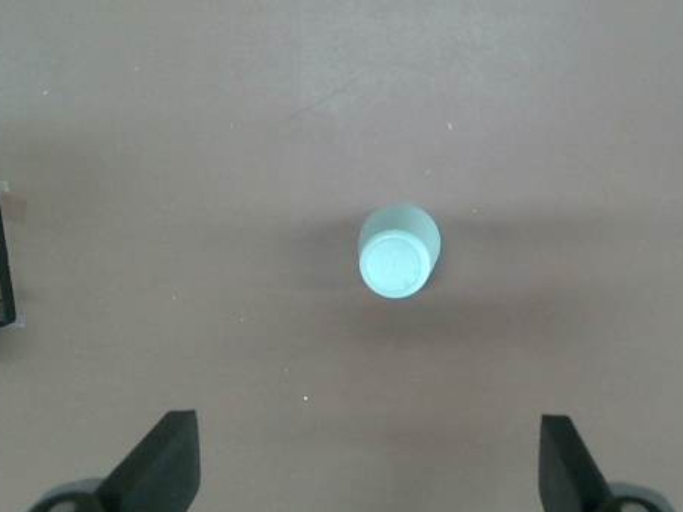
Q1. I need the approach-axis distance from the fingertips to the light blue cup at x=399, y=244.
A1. About 29.2 centimeters, forward only.

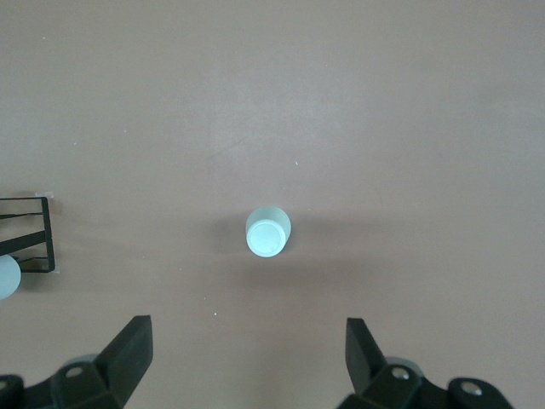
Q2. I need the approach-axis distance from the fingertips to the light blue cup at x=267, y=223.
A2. About 30.4 centimeters, forward only.

